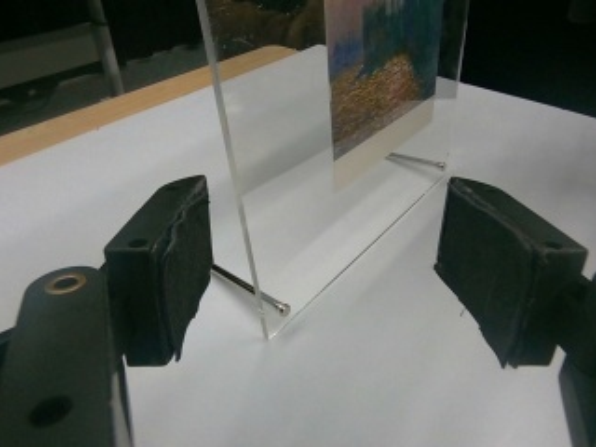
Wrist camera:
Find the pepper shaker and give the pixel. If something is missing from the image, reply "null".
null
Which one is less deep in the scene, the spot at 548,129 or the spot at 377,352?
the spot at 377,352
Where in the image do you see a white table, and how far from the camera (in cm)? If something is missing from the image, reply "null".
19,243, 29 cm
